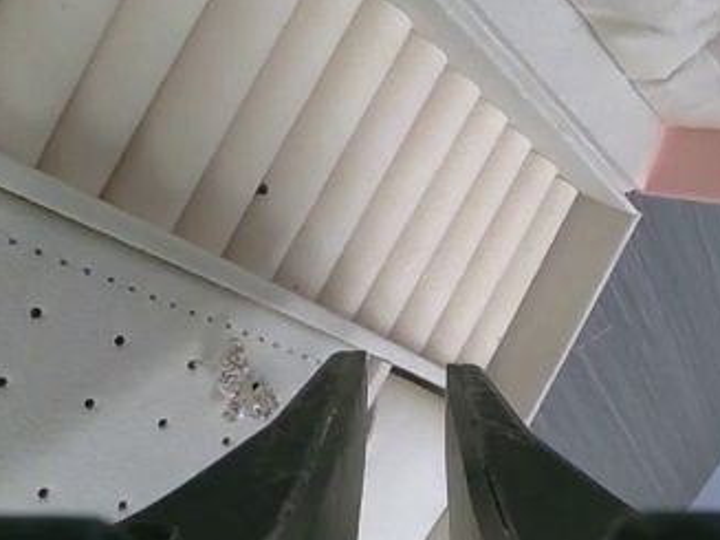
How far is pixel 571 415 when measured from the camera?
41.3cm

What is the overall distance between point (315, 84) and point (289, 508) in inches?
3.86

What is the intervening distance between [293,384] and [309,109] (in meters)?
0.06

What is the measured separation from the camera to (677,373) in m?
0.47

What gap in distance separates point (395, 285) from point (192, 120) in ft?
0.22

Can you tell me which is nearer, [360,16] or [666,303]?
[360,16]

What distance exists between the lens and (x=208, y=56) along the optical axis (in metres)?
0.14

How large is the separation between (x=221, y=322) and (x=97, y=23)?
0.06 metres

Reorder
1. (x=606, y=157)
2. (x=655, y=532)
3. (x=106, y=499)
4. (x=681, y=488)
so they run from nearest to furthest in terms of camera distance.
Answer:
(x=655, y=532)
(x=106, y=499)
(x=606, y=157)
(x=681, y=488)

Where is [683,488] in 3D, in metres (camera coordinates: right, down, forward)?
(0.210, 0.141, 0.544)

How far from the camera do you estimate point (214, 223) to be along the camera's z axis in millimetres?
159

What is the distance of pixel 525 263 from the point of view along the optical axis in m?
0.22

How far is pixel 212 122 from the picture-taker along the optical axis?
150 mm

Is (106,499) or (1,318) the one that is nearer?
(1,318)

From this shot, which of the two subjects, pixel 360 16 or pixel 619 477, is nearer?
pixel 360 16

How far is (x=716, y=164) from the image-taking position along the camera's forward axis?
0.21m

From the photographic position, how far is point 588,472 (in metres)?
0.45

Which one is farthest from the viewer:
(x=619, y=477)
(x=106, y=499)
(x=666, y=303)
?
(x=619, y=477)

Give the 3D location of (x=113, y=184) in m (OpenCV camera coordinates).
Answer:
(-0.040, -0.014, 0.144)

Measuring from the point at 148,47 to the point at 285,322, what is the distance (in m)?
0.06

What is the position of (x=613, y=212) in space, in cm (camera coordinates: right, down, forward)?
(6.6, -1.5, 22.2)

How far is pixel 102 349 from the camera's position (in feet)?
0.47

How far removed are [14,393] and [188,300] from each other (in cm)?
3.2
